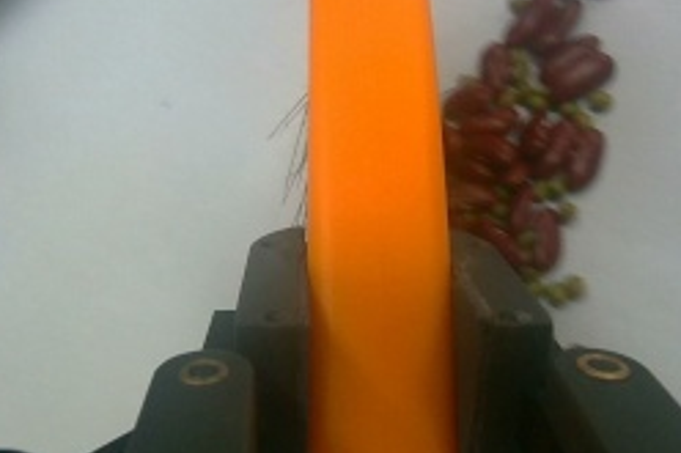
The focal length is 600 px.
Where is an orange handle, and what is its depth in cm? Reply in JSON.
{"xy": [383, 429], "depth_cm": 8.6}
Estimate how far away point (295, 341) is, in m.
0.078
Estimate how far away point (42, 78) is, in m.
0.263
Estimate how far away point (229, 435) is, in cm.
6.2
